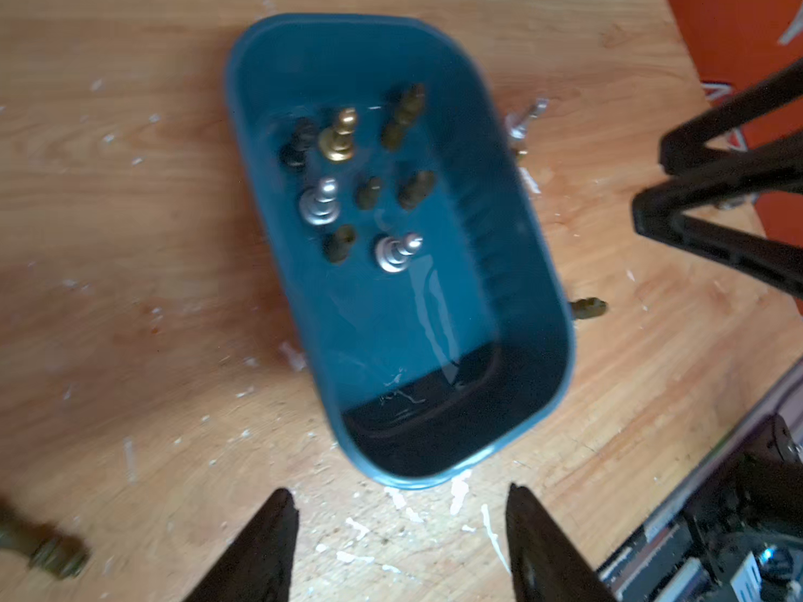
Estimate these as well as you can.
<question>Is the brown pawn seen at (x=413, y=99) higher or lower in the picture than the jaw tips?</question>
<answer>higher</answer>
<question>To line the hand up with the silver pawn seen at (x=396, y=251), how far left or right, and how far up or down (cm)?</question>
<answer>left: 0.0 and up: 0.3</answer>
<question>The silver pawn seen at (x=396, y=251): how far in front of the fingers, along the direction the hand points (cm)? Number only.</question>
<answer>17.3</answer>
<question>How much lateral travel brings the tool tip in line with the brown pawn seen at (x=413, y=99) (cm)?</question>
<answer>right: 1.1</answer>
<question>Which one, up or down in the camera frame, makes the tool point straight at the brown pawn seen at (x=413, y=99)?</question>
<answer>up</answer>
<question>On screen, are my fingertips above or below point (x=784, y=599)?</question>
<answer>above</answer>
